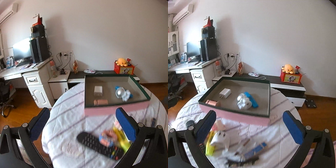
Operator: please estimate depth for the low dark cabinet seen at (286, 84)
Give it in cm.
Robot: 112.6 centimetres
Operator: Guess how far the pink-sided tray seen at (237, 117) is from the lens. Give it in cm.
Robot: 24.5 centimetres
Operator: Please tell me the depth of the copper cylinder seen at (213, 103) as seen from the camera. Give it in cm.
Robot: 27.3 centimetres
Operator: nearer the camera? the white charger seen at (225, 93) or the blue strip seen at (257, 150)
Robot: the blue strip
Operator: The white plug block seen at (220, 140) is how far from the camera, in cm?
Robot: 15.5 centimetres
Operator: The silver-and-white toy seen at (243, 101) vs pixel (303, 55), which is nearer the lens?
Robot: the silver-and-white toy seen at (243, 101)
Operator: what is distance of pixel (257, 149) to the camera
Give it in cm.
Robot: 16.2 centimetres
